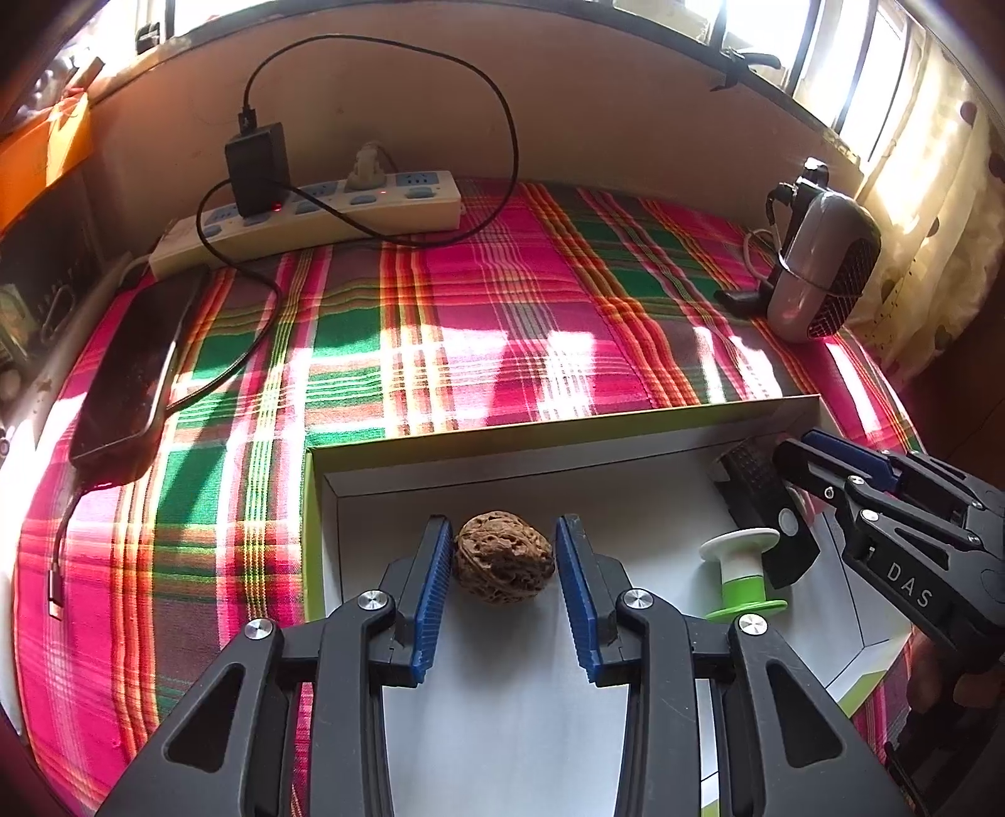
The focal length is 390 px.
Which is at a greater distance from the camera, the brown walnut or the power strip? Reply in plain English. -> The power strip, by depth.
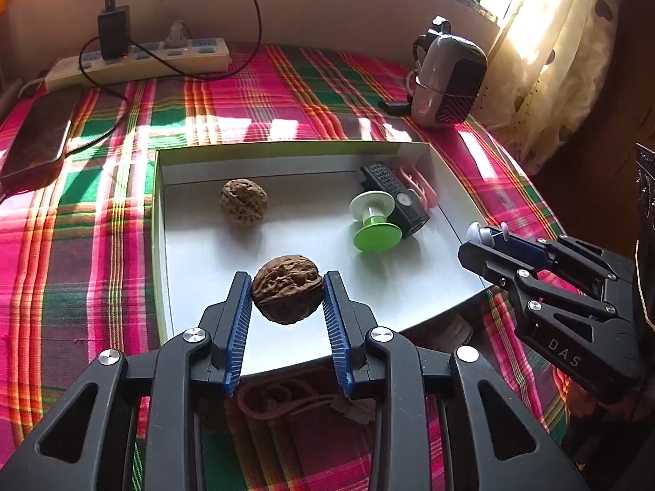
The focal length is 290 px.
Which is at a greater distance from the camera, the white box lid or the brown walnut? Reply in plain English. -> The white box lid, by depth.
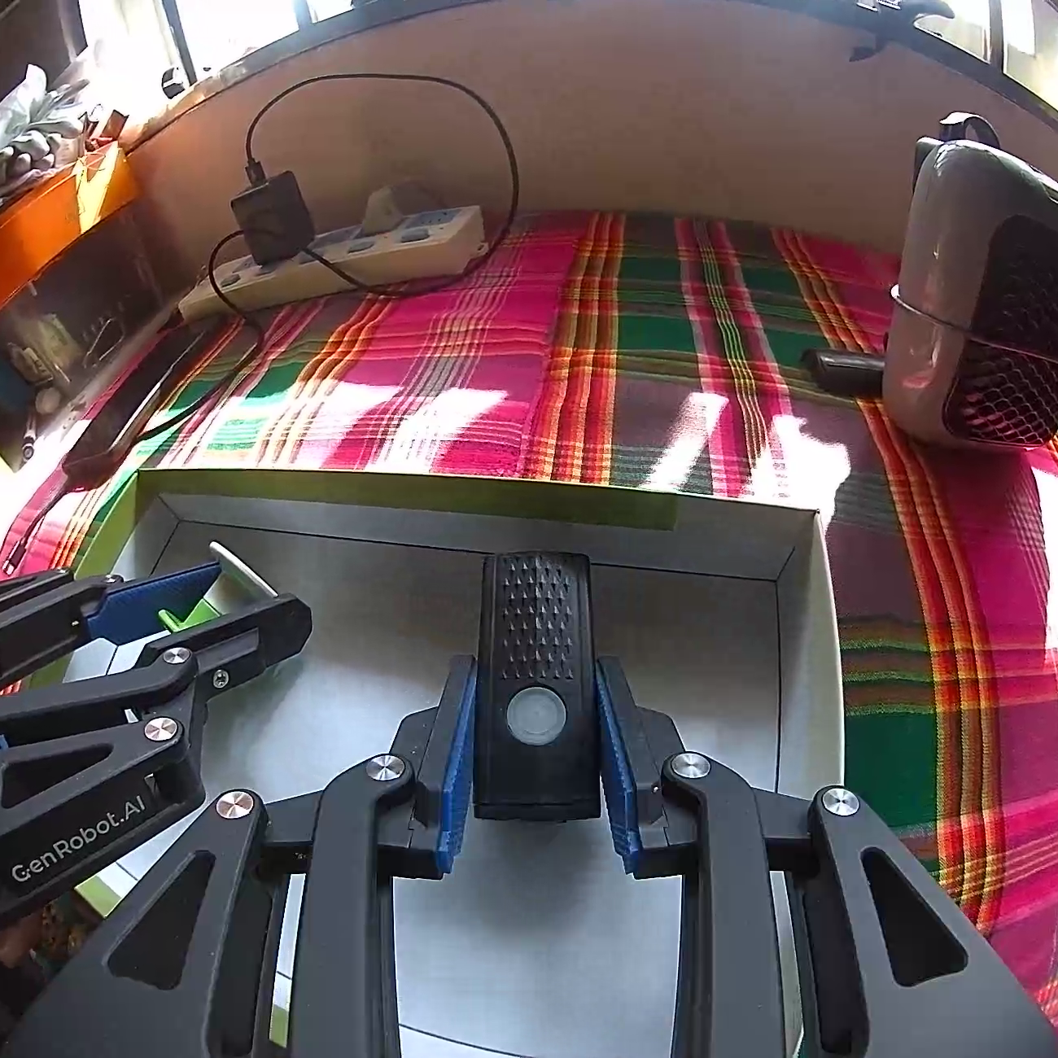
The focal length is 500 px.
Which is at a greater distance from the camera, the box or the black light? Reply in plain English. -> The box, by depth.
